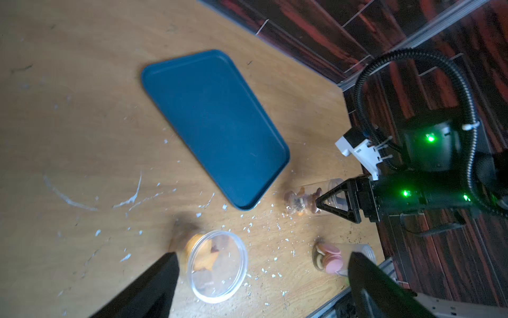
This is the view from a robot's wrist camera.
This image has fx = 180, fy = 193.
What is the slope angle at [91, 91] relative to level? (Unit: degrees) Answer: 0°
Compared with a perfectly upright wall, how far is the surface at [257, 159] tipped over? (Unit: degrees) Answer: 89°
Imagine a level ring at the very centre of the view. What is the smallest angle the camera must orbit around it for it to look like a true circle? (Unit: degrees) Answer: 40°
